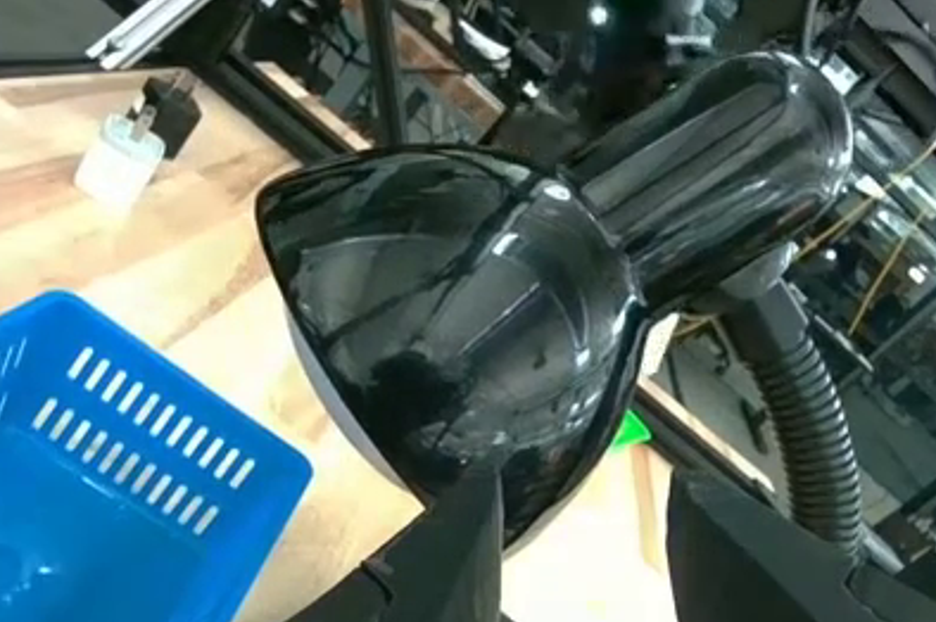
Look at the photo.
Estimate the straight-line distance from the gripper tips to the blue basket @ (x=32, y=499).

~0.248 m

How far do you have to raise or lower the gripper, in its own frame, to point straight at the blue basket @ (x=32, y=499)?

down by 0.081 m

